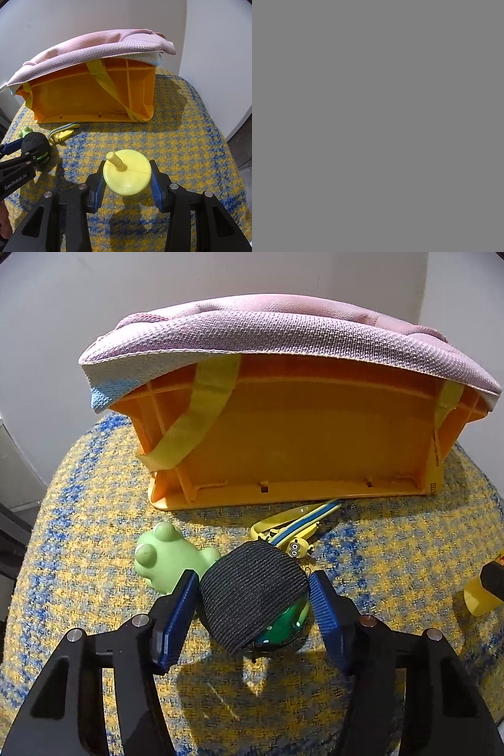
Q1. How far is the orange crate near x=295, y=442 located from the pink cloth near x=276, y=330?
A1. 9.0 cm

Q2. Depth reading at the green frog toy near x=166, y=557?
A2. 13.4 cm

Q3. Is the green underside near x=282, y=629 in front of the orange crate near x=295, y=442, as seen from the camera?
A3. yep

